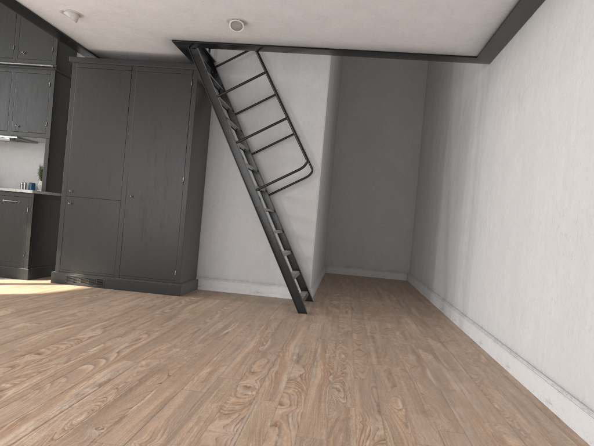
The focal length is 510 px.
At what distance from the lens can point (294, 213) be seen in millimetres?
5764

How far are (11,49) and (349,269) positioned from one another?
6.07 meters

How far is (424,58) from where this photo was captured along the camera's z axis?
4688 mm

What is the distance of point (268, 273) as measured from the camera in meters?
5.80

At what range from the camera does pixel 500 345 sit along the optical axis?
360cm

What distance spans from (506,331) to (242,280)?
10.0ft

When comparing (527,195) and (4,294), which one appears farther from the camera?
(4,294)

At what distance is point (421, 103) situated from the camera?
9.13 metres

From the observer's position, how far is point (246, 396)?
8.13ft

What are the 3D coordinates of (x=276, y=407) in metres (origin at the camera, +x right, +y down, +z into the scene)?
(-0.09, 0.83, 2.37)

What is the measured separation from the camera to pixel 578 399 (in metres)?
2.43

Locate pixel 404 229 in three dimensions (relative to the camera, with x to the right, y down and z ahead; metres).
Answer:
(1.91, 0.04, 9.16)

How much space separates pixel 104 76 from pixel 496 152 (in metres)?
3.92

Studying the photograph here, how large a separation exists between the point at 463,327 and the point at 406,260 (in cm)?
448

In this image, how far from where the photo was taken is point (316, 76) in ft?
18.8

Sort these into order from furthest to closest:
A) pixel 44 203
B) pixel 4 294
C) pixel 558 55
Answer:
1. pixel 44 203
2. pixel 4 294
3. pixel 558 55

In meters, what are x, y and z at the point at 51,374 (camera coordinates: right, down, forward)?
(-1.21, 0.73, 2.54)

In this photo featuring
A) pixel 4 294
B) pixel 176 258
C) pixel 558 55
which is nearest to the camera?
pixel 558 55

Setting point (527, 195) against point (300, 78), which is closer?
point (527, 195)

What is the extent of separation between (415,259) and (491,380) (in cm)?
541

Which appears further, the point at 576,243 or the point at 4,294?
the point at 4,294

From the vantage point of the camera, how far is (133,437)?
6.32 feet

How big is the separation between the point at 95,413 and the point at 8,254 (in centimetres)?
404
